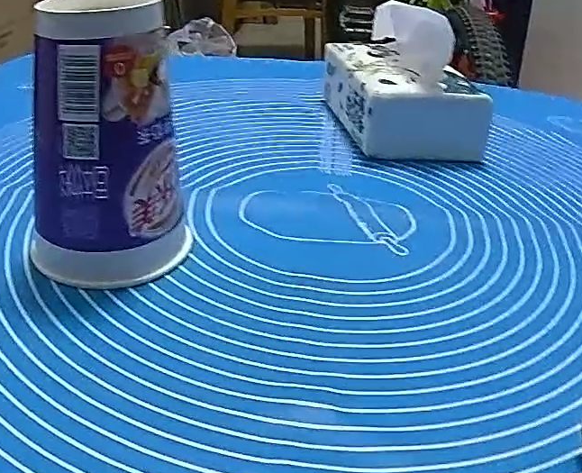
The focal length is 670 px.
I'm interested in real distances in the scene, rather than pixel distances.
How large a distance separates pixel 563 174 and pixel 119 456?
1.263ft

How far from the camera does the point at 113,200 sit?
285mm

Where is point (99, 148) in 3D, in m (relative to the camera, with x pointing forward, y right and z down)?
(0.275, -0.080, -0.039)

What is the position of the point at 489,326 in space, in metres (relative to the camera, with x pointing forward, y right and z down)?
(0.294, 0.090, 0.039)

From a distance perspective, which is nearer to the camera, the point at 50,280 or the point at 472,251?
the point at 50,280

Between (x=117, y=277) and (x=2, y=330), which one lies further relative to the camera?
(x=117, y=277)

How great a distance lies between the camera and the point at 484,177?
44.7 centimetres

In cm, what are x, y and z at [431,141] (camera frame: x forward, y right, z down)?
(45.1, 9.5, -6.6)

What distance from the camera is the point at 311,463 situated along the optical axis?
0.711 ft

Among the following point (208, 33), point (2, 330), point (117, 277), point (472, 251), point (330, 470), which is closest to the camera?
point (330, 470)

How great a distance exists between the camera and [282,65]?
2.158ft

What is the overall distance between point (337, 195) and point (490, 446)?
20.6cm

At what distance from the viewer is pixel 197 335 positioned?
0.274 meters

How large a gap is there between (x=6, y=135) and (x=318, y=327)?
1.014 ft

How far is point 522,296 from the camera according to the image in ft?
1.043

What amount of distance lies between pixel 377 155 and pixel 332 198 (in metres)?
0.071

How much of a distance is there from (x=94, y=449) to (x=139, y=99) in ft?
0.472

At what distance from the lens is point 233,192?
0.394m

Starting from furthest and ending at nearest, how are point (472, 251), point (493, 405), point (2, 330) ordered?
1. point (472, 251)
2. point (2, 330)
3. point (493, 405)

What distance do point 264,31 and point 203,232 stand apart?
2.397m

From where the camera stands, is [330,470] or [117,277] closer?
[330,470]

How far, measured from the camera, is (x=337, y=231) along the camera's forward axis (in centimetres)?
36.2

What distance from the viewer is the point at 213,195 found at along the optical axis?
389 millimetres
